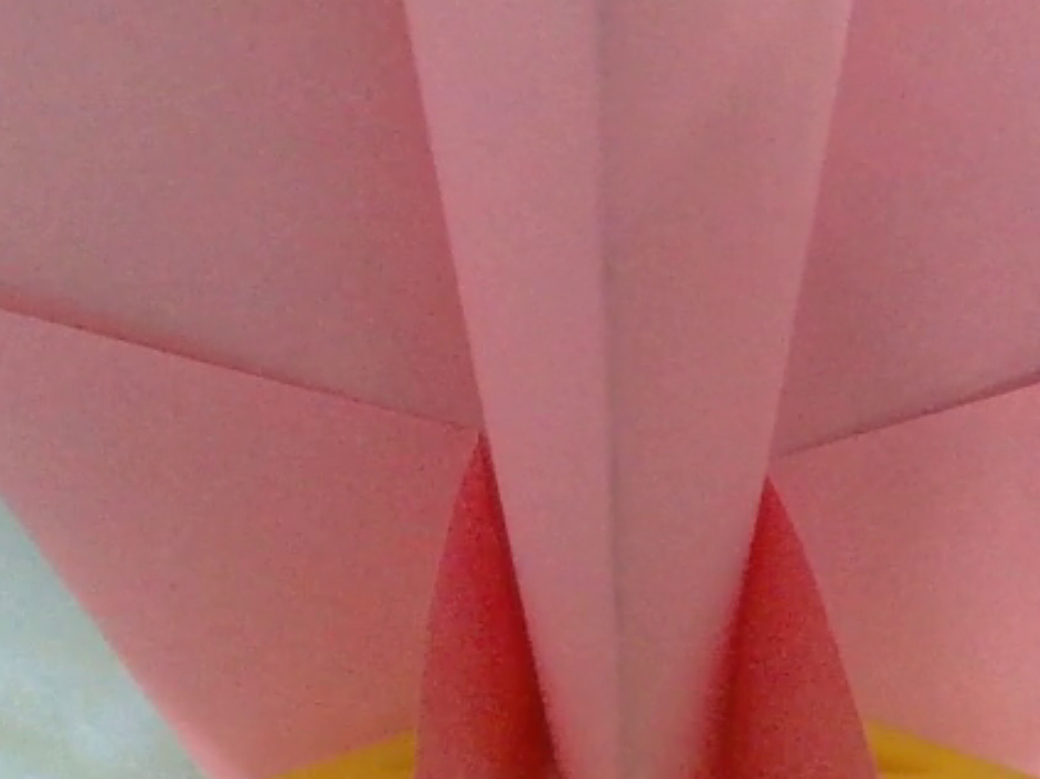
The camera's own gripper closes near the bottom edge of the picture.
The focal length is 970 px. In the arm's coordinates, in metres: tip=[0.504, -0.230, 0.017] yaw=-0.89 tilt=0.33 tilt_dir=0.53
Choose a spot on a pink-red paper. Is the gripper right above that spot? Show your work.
Pink-red paper: pixel (876, 159)
Where the gripper would land: (662, 756)
Gap right in the picture ~ 0.015 m
Gap up in the picture ~ 0.056 m
Picture right, in the arm's axes = (cos(yaw), sin(yaw)) = (cos(-0.89), sin(-0.89)) = (0.629, -0.777)
Picture up, in the arm's axes = (-sin(yaw), cos(yaw)) = (0.777, 0.629)
Move = gap right * picture right + gap up * picture up = 0.015 * (0.629, -0.777) + 0.056 * (0.777, 0.629) = (0.053, 0.024) m
Target = tip + move = (0.504, -0.230) + (0.053, 0.024) = (0.557, -0.206) m
Length of the move = sqrt(0.053**2 + 0.024**2) = 0.058 m
Lined up (within 0.02 m)? 0.058 >= 0.02, so no
